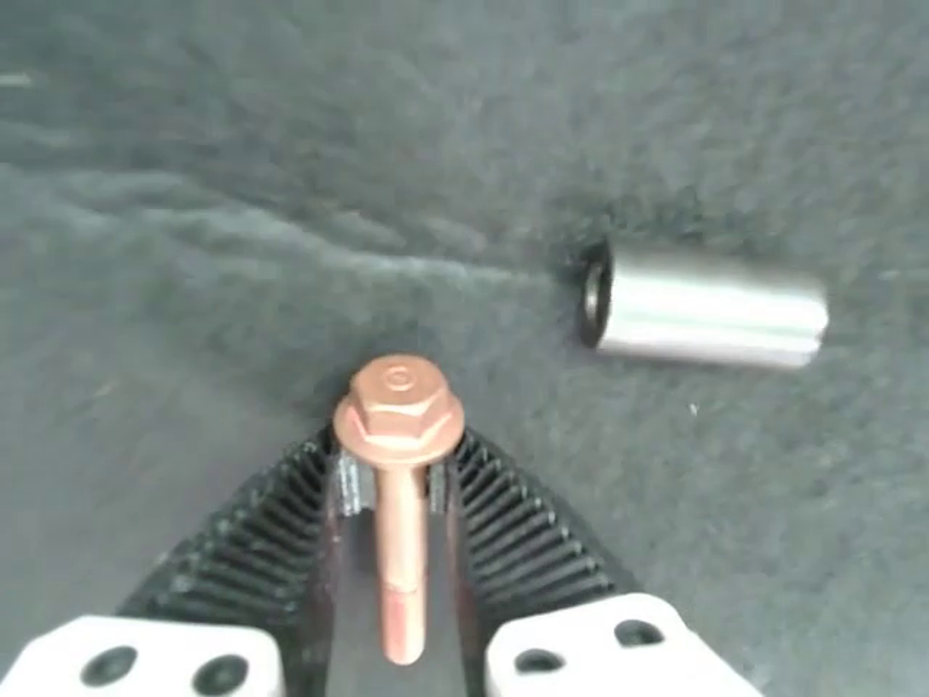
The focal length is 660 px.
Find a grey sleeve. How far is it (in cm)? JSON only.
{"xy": [707, 305], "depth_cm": 10.6}
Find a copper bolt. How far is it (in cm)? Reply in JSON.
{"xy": [395, 542], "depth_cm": 12.4}
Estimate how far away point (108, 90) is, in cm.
9.6
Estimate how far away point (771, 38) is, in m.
0.090
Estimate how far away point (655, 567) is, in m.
0.145
